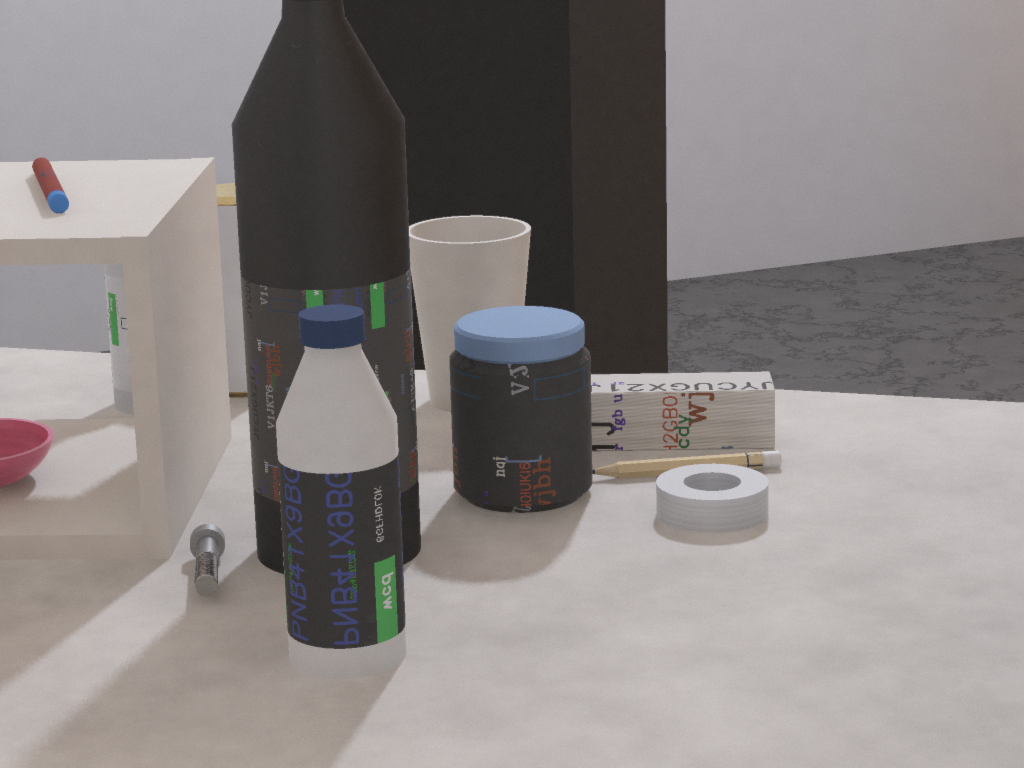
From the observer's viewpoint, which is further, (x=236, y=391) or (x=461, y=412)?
(x=236, y=391)

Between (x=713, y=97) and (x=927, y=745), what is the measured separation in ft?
12.353

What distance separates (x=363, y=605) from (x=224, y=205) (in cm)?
47.9

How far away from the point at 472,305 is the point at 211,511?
0.235 meters

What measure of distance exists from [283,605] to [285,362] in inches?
4.84

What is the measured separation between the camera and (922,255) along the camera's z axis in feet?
16.140

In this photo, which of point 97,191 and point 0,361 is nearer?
point 97,191

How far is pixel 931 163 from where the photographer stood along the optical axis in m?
4.928

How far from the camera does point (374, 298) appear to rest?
118.4cm

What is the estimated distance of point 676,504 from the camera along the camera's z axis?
127.3cm

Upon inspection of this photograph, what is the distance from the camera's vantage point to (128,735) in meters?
1.040

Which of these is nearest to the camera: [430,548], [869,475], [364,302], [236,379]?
[364,302]

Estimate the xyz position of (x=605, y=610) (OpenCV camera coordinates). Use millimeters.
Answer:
(47, 113, 1167)

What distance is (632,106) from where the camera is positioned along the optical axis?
10.068 ft

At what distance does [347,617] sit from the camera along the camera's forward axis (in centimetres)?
108.6

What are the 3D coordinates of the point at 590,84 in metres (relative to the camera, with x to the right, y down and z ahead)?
(0.095, -0.363, 2.841)

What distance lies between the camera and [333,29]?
1.166 metres
